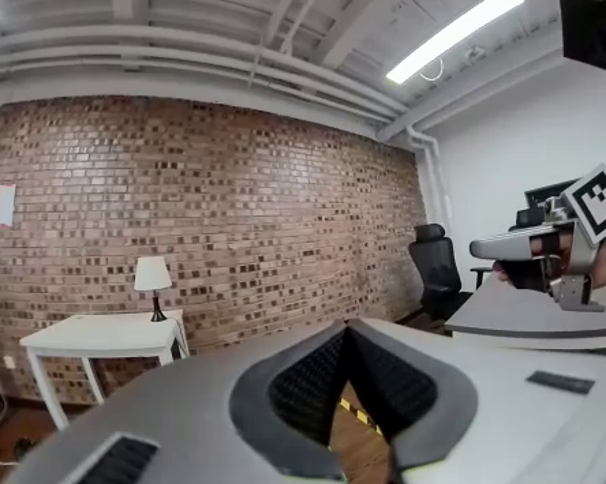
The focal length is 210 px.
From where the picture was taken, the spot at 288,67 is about 143.6 cm away.
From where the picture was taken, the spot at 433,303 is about 145.2 cm away.
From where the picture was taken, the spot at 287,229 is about 168.0 cm away.
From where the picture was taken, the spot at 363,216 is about 203.8 cm away.
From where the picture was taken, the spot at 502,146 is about 144.4 cm away.
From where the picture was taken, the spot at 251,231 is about 155.5 cm away.
